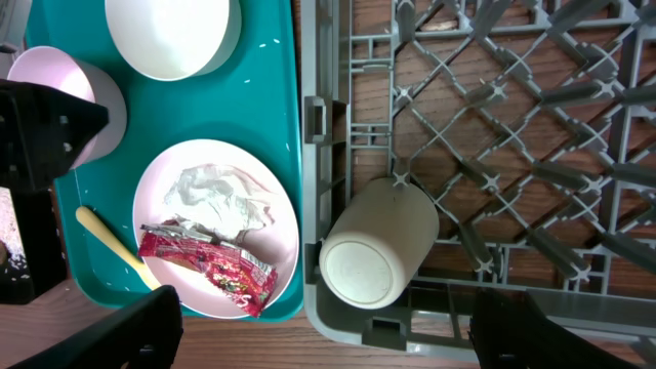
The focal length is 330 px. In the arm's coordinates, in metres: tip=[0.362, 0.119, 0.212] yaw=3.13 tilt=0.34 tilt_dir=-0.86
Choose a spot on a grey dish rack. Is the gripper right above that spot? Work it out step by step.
Grey dish rack: at (598, 314)
Going straight down, the gripper lands at: (374, 193)
Error right in the picture ≈ 0.161 m
Error up in the picture ≈ -0.080 m
Picture right, in the arm's axes = (cos(yaw), sin(yaw)) = (cos(3.13), sin(3.13)) = (-1.000, 0.012)
Picture up, in the arm's axes = (-sin(yaw), cos(yaw)) = (-0.012, -1.000)
Move = error right × picture right + error up × picture up = 0.161 × (-1.000, 0.012) + (-0.080) × (-0.012, -1.000) = (-0.160, 0.082) m
Target = tip + move = (0.362, 0.119) + (-0.160, 0.082) = (0.202, 0.201) m
Distance to move = √((-0.160)² + 0.082²) = 0.180 m
Lined up (within 0.02 m)? 0.180 ≥ 0.02, so no
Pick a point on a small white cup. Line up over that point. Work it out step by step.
Small white cup: at (383, 234)
Going straight down, the gripper lands at: (374, 193)
Error right in the picture ≈ 0.010 m
Error up in the picture ≈ -0.015 m
Picture right, in the arm's axes = (cos(yaw), sin(yaw)) = (cos(3.13), sin(3.13)) = (-1.000, 0.012)
Picture up, in the arm's axes = (-sin(yaw), cos(yaw)) = (-0.012, -1.000)
Move = error right × picture right + error up × picture up = 0.010 × (-1.000, 0.012) + (-0.015) × (-0.012, -1.000) = (-0.010, 0.015) m
Target = tip + move = (0.362, 0.119) + (-0.010, 0.015) = (0.352, 0.134) m
Distance to move = √((-0.010)² + 0.015²) = 0.018 m
Already lined up (within 0.02 m)? 0.018 < 0.02, so yes
